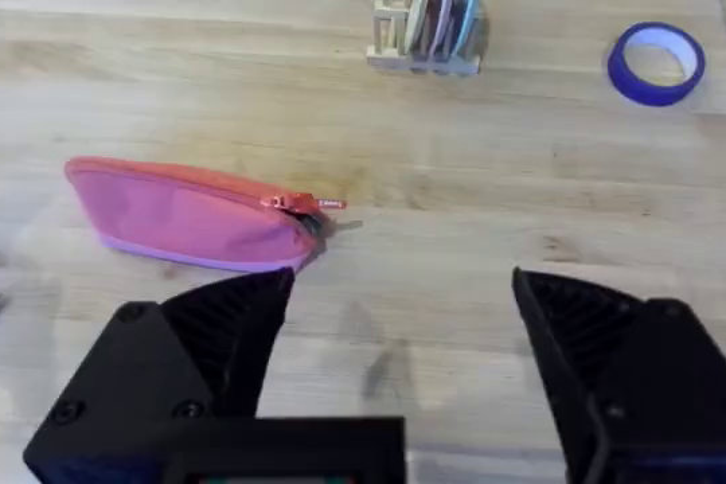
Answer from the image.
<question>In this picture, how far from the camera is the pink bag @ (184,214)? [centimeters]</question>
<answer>43.3 centimeters</answer>
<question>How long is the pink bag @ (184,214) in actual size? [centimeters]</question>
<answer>22.0 centimeters</answer>
